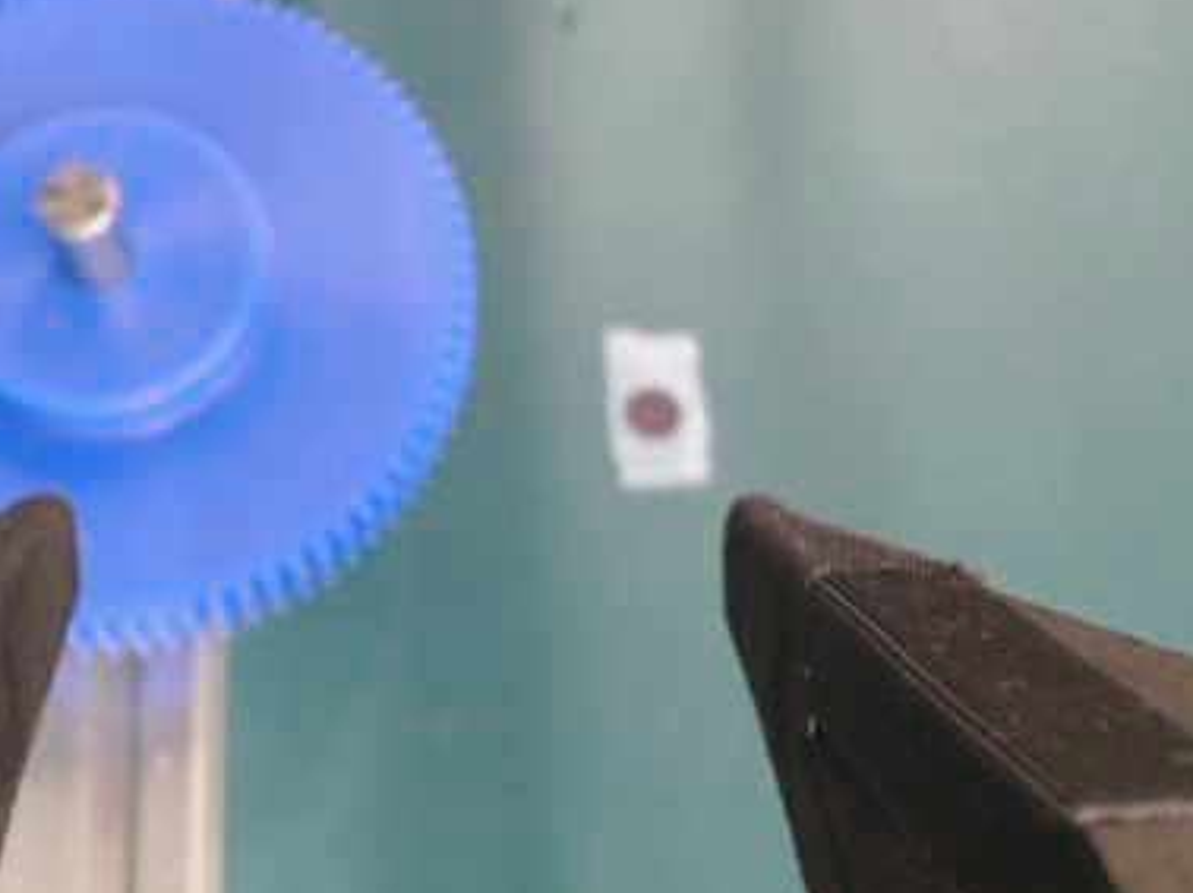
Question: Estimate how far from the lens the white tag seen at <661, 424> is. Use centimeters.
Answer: 38.4

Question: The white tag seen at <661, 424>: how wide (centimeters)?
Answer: 1.9

